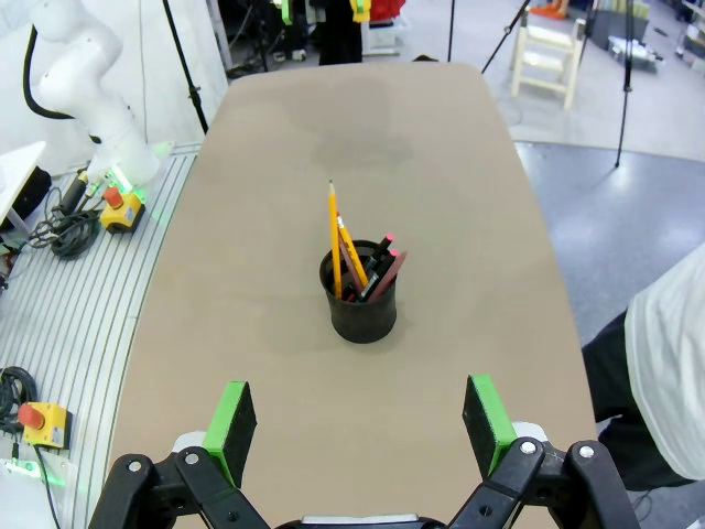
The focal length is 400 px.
Of the holder near (361, 308) and the spot at pixel (665, 57), the one with the larger depth is the spot at pixel (665, 57).
From where the picture was taken, the reddish-brown pen near (388, 276) is about 40.5 cm away.
Straight-line distance, the holder near (361, 308) to the emergency-stop button near (41, 423): 59.1 cm.
Along the camera's viewing axis, the spot at pixel (75, 447) is 54.1 cm out.
From the lens, the emergency-stop button near (41, 423) is about 50.1 cm away.
The extra depth of the spot at pixel (625, 19) over the spot at pixel (63, 182) is 171.0 cm.
Between the spot at pixel (213, 299) and the spot at pixel (110, 506), the one more in the foreground is the spot at pixel (110, 506).
